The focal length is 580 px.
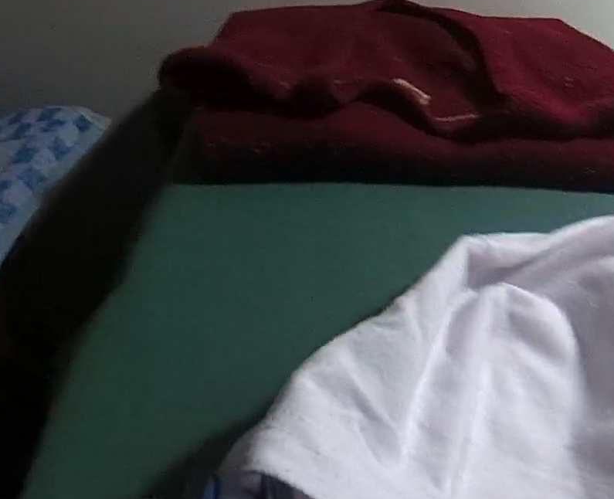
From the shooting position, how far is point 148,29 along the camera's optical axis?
51.2 cm

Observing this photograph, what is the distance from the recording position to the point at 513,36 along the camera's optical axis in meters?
0.39

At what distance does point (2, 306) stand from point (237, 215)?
0.30 meters

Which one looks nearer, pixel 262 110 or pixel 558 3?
pixel 262 110

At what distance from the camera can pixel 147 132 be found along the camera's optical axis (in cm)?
58.2

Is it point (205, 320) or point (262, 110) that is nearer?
point (205, 320)

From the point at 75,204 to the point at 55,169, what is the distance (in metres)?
0.21

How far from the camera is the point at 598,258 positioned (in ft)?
0.78

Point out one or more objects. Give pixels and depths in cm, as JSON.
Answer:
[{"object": "green sheet", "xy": [229, 259], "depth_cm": 29.7}]

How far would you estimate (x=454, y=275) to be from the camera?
0.23 metres

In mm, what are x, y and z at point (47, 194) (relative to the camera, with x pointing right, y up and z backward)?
(-206, 50, -429)

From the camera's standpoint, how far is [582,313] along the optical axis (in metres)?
0.22

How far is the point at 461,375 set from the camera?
19.7cm

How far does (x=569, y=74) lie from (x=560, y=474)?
28.2 centimetres

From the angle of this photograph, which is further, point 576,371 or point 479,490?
point 576,371

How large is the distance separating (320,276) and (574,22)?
381mm

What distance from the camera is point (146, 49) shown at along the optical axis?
1.724 feet

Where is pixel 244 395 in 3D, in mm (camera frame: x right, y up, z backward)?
(-26, -61, -233)
